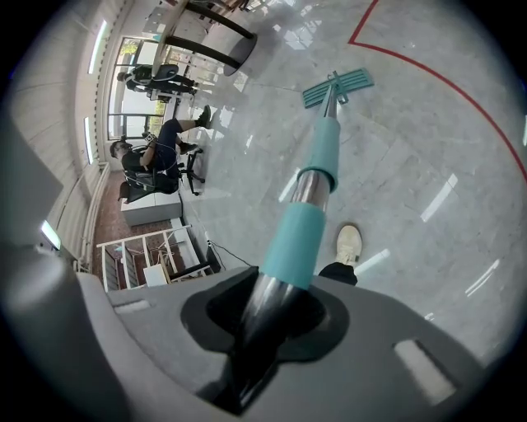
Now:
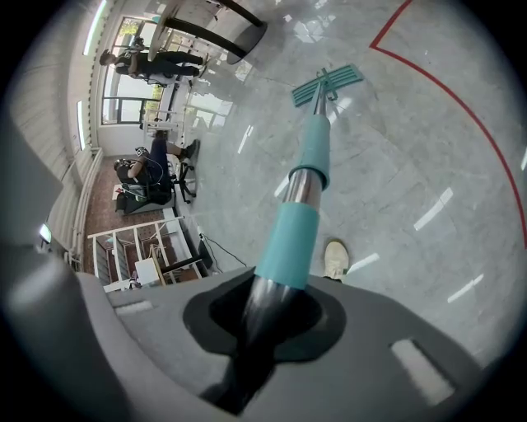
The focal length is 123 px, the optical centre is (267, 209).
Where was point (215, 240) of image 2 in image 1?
[222, 245]
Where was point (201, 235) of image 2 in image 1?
[209, 241]
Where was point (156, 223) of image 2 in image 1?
[164, 232]
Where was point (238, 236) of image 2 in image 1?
[244, 237]
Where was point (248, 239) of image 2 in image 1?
[253, 238]
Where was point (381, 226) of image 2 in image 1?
[382, 204]
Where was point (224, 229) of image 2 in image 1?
[230, 231]
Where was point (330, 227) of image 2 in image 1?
[332, 212]
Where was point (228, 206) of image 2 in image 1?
[233, 208]
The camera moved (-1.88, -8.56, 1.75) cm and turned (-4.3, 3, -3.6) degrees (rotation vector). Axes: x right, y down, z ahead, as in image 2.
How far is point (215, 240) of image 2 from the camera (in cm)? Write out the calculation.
In image 1: (222, 245)
Lens distortion: small
Corrected for the turn = (222, 245) rotated by (4.3, -3, 3.6) degrees = (214, 233)
Shift in y = 233 − 240 = -7 px, too small to triangulate
Estimated depth ≈ 134.3 cm
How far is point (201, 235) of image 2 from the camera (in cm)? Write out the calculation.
In image 1: (209, 241)
Lens distortion: too large to triangulate
Estimated depth ≈ 159.3 cm
